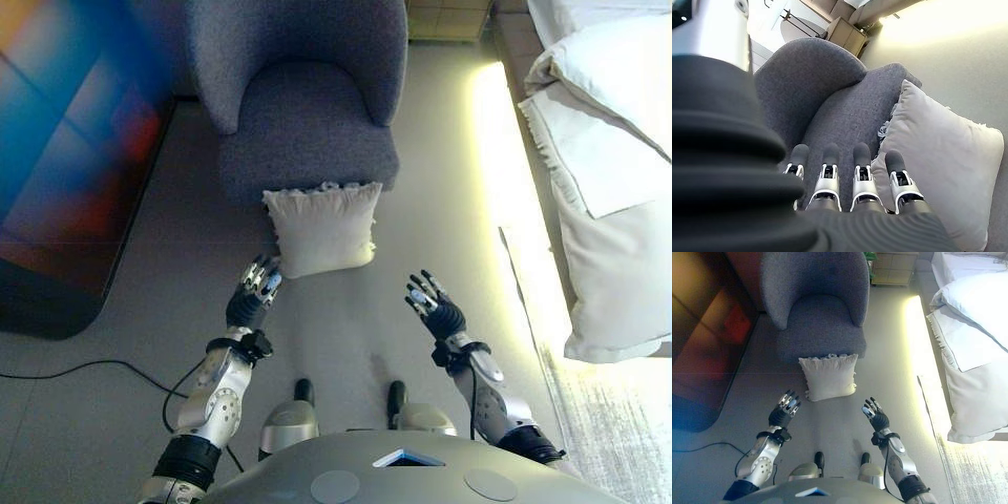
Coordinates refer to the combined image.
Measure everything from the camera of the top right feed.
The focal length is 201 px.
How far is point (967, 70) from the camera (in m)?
0.911
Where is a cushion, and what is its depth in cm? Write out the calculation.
Position in the image: (943, 159)
Edge pixels: (883, 139), (992, 198)
Span in pixels = √((992 − 883)² + (198 − 139)²) = 124 px
Physical span ≈ 36.4 cm
Depth = focal length × physical span / span in pixels = 201 × 36.4 / 124 = 59.0 cm
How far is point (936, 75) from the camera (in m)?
1.054
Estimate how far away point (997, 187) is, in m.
0.626
